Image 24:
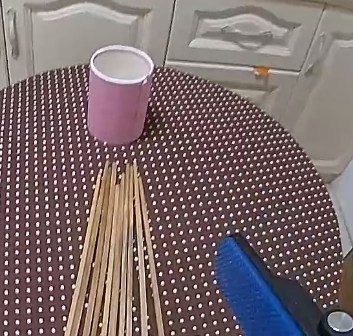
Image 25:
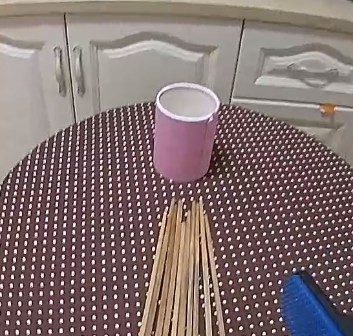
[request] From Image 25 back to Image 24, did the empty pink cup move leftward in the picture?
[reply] yes
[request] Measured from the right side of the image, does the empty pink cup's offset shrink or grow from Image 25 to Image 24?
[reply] grow
